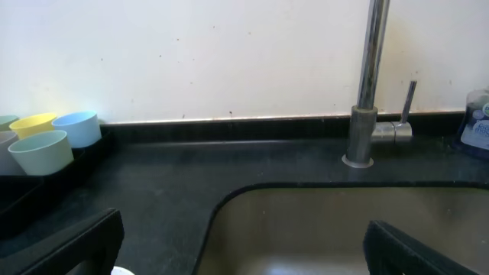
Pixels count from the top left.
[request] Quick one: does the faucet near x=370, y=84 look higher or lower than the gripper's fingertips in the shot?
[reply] Higher.
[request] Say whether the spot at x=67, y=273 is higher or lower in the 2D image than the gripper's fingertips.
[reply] Lower.
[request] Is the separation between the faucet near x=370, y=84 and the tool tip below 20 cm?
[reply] No.
